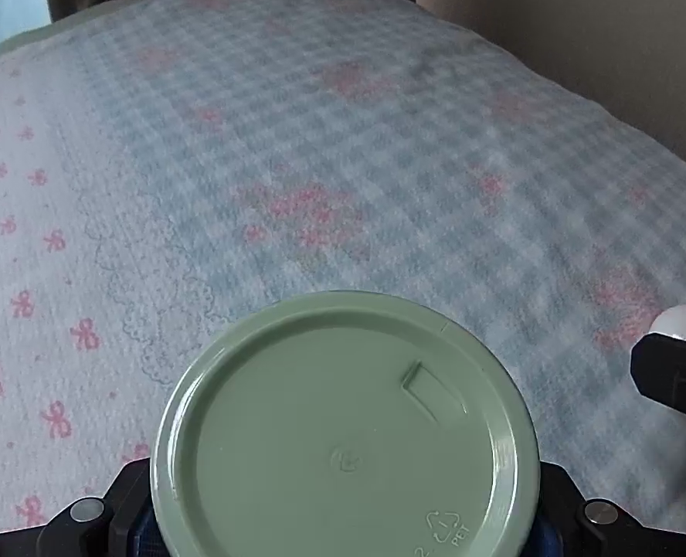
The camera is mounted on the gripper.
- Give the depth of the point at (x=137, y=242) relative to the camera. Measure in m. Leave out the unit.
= 0.198
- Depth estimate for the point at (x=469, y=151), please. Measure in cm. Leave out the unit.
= 24.5
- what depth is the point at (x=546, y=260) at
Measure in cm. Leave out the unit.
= 19.7
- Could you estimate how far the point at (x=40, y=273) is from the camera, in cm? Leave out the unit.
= 18.5
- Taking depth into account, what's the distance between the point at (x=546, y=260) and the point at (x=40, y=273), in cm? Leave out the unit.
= 22.8
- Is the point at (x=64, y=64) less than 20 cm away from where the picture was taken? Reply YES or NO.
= NO
